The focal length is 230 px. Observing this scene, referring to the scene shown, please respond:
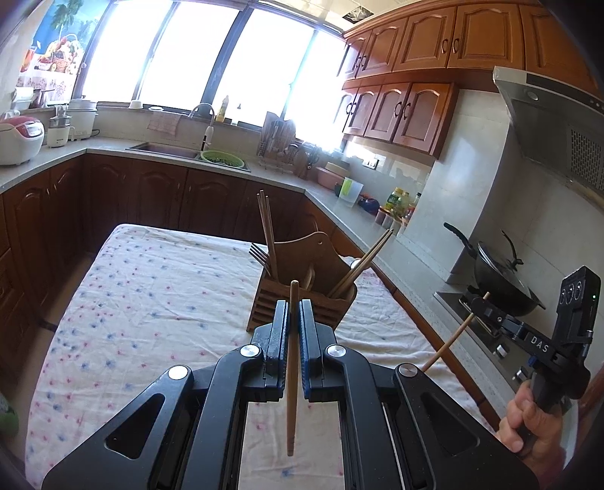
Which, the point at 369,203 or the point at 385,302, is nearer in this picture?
the point at 385,302

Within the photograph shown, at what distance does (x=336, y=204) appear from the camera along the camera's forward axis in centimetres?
131.1

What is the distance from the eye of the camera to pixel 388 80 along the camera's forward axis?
3.564ft

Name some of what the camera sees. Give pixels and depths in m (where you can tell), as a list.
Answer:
- black lidded wok (498, 279)
- steel sink (166, 151)
- green plastic colander (222, 158): 1.418 m

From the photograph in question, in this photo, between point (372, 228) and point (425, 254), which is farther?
point (372, 228)

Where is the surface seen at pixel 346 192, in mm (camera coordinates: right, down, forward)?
(337, -335, 1348)

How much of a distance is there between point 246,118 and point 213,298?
1.779 m

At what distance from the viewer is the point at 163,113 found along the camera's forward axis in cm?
134.9

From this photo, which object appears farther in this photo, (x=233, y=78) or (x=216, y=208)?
(x=233, y=78)

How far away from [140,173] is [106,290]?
1.051 meters

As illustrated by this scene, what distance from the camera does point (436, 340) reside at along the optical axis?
0.488 meters

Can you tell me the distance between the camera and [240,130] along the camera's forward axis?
160.3cm

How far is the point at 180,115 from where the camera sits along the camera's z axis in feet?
4.584

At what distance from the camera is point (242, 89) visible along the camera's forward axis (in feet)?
5.224

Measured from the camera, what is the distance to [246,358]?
0.247 feet

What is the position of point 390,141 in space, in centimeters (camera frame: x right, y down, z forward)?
(55.7, -59.0, 112.0)

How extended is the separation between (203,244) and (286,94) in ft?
5.778

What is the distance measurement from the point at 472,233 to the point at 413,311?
1.453 feet
